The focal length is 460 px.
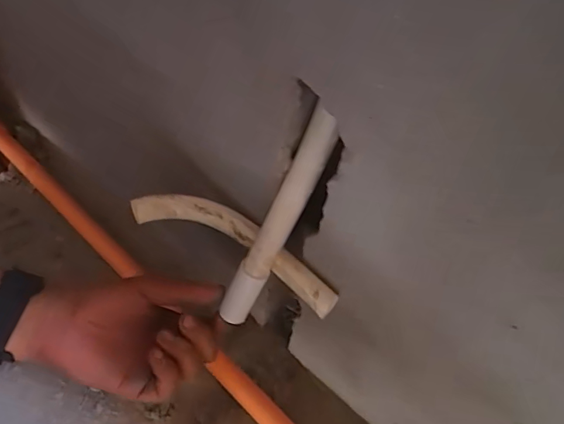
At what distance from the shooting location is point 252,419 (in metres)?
0.466

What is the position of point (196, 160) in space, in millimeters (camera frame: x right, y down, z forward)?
(-71, -42, 375)

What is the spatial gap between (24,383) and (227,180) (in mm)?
344

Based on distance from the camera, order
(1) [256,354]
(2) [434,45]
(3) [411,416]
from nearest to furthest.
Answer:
(2) [434,45] → (3) [411,416] → (1) [256,354]

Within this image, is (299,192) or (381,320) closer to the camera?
(299,192)

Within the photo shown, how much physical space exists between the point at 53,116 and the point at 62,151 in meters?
0.065

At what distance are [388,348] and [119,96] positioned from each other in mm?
314

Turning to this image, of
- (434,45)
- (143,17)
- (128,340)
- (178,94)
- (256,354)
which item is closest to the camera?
(434,45)

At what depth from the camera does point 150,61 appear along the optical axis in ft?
0.987

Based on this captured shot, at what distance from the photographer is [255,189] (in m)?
0.327

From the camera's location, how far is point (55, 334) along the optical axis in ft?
1.121

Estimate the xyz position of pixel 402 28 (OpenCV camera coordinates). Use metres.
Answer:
(0.043, -0.066, 0.165)

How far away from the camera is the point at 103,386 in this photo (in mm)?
341

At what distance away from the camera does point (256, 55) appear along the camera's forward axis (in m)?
0.234

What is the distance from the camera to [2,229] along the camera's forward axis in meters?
0.611

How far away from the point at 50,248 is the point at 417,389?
0.478m

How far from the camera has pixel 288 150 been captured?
0.929 feet

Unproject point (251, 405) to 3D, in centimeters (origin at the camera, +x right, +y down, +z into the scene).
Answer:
(-3.1, 19.8, 46.6)

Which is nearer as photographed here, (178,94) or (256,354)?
(178,94)

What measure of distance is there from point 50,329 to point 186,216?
131 mm

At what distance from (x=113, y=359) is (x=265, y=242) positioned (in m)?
0.151

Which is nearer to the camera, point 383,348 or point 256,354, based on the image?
point 383,348

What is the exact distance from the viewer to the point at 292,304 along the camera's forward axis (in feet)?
1.728
